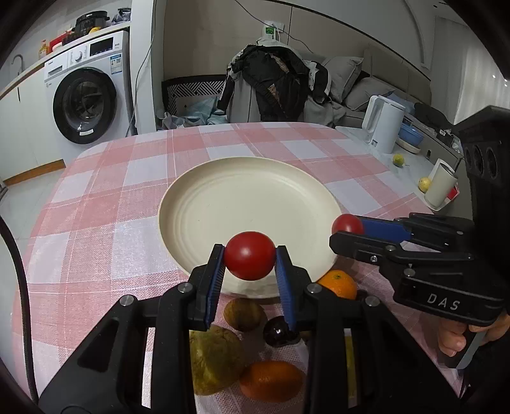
Q1. Scanning this image left to right, as in English, would you reach the round orange near (337, 281) before or after the centre? Answer in JSON.
A1. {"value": "after"}

Q2. Taking error as where the robot ended minus where it should be, in image x increasing rightward: if it should be at the red tomato near (250, 252) but ended at the round orange near (337, 281), is the error negative or positive? Answer in JSON.
A2. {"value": "positive"}

Q3. If a pointer landed on the white kettle when it was meant for the red tomato near (250, 252), which direction would correct it, left or right? Answer in JSON.
A3. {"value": "left"}

Q4. Suppose the picture is shown in a mirror. Does the white kettle then appear on the right? Answer in JSON.
A4. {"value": "no"}

Q5. Two boxes are each made to snugly fit one item, the white kettle or the red tomato near (250, 252). Which box is made for the white kettle, the bigger box or the smaller box? Answer in JSON.
A5. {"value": "the bigger box"}

Q6. Would the lens need a longer focus distance for the round orange near (337, 281) than for the white kettle? Answer in JSON.
A6. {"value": "no"}

